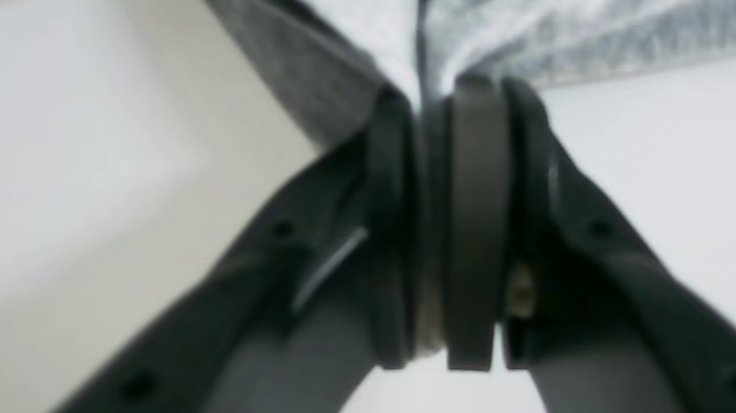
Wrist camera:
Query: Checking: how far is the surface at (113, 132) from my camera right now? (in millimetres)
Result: I'd estimate 121 millimetres.
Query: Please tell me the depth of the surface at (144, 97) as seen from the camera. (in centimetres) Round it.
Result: 12 centimetres.
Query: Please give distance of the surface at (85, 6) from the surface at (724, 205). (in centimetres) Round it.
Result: My estimate is 11 centimetres.
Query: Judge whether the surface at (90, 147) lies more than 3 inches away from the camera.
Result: yes
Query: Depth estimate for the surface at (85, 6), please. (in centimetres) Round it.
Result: 12 centimetres, roughly.
